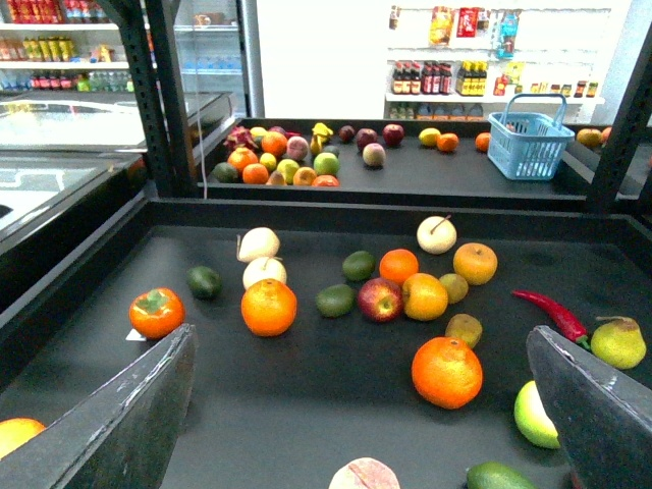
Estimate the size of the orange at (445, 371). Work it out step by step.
Physical size ~ 9.6 cm
Edge pixels: (424, 344), (468, 401)
Size in the image = sqrt((468 - 424)**2 + (401 - 344)**2) = 72 px
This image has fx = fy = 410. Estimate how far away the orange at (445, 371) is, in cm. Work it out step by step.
Distance = focal length * physical size / size in the image = 410 * 9.6 / 72 = 54.7 cm
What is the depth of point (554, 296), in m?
0.812
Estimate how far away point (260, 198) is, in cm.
115.6
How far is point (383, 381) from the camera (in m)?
0.630
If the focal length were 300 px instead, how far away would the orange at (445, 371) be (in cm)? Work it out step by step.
Distance = focal length * physical size / size in the image = 300 * 9.6 / 72 = 40.0 cm
